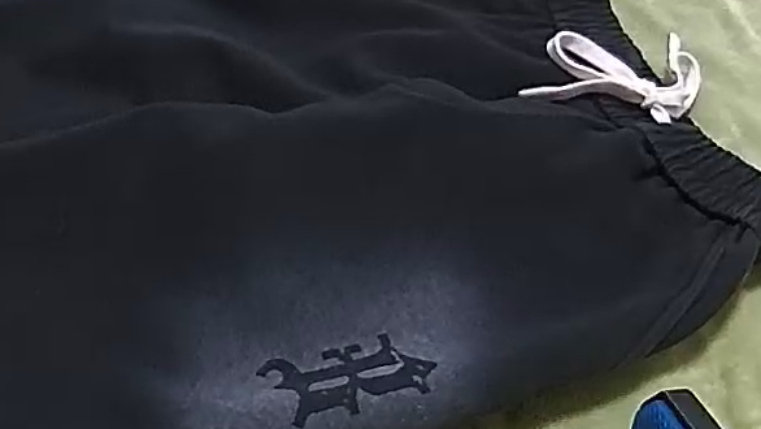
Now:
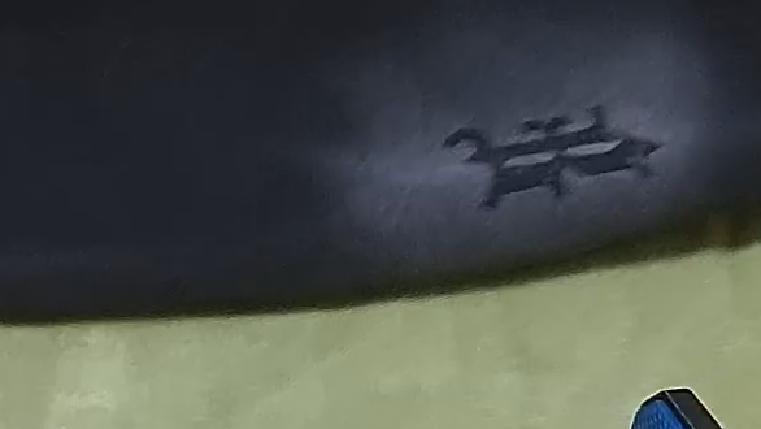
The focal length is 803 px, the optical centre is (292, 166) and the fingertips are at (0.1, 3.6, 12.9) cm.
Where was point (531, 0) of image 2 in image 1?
[328, 246]
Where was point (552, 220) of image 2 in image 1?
out of view
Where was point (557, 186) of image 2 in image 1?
[353, 405]
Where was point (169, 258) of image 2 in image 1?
out of view
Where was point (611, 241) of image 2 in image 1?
out of view
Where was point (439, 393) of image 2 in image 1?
out of view
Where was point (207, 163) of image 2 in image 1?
[62, 392]
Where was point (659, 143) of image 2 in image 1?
[436, 362]
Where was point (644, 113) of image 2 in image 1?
[424, 337]
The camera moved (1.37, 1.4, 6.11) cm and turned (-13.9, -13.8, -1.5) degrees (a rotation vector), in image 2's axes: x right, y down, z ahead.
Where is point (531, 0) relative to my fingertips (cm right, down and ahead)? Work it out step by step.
In image 1: (328, 246)
Lens distortion: too large to triangulate
Estimated depth ≈ 30.7 cm
Right of the camera ≈ 9.6 cm
Down from the camera ≈ -6.6 cm
From the fingertips = (right, down, depth) - fingertips = (9.6, -6.6, 30.7) - (0.1, 3.6, 12.9) = (9.5, -10.2, 17.8) cm
Would the fingertips close on that exact spot? no
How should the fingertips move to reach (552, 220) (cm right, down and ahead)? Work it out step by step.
In image 1: out of view, so can't triangulate
Estimated depth ≈ 24.3 cm
Right of the camera ≈ 8.2 cm
Down from the camera ≈ 1.7 cm
From the fingertips = (right, down, depth) - fingertips = (8.2, 1.7, 24.3) - (0.1, 3.6, 12.9) = (8.1, -1.9, 11.4) cm
Would the fingertips close on that exact spot? no
